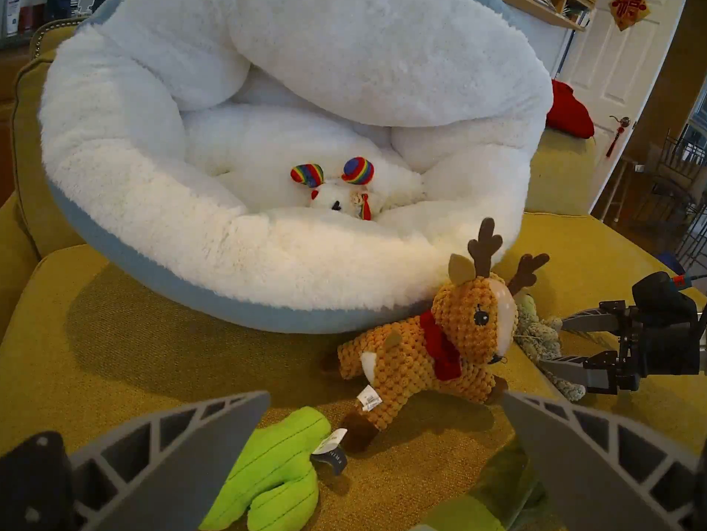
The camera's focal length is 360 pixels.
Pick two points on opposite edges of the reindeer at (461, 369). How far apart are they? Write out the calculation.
True size ~ 10.2 cm
Edges: (415, 316), (491, 403)
Size in the image = sqrt((491 - 415)**2 + (403 - 316)**2) = 116 px
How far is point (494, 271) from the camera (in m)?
0.551
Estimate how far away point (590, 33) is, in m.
2.160
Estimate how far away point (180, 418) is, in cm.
8.3
